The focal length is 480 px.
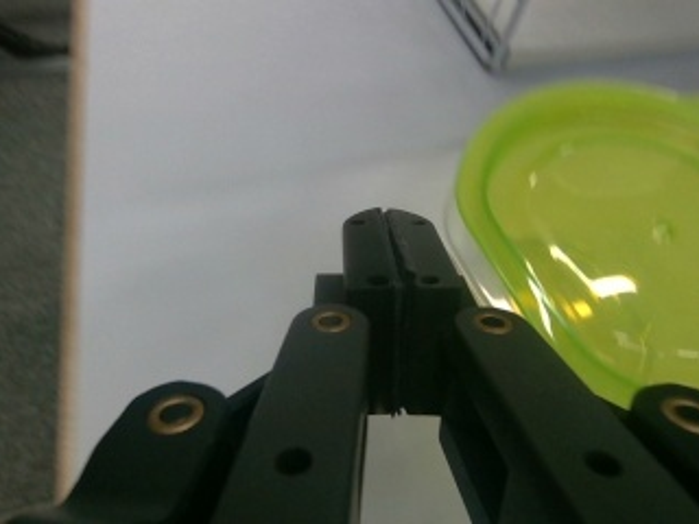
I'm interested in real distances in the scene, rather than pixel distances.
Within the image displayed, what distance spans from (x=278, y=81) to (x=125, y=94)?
0.063 meters

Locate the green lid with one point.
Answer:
(643,239)

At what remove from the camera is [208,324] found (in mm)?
148

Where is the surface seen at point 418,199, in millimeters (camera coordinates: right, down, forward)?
(27, -24, 184)

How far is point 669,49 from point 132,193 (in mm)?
289

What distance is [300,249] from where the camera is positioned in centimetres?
16.6

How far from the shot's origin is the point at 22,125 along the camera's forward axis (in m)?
1.124

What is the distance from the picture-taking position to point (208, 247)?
162mm

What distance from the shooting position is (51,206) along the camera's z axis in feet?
3.358

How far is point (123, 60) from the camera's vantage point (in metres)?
0.203

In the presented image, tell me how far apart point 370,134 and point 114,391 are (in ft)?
0.439

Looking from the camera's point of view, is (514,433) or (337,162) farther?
(337,162)

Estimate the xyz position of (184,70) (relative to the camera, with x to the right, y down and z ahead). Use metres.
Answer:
(-0.071, -0.082, 0.204)

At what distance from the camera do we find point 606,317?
0.532 ft

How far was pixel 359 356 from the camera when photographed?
69 millimetres

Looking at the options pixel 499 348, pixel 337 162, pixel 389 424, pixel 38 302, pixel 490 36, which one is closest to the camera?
pixel 499 348

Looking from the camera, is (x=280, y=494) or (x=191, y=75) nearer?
(x=280, y=494)

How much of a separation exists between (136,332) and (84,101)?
0.346 ft
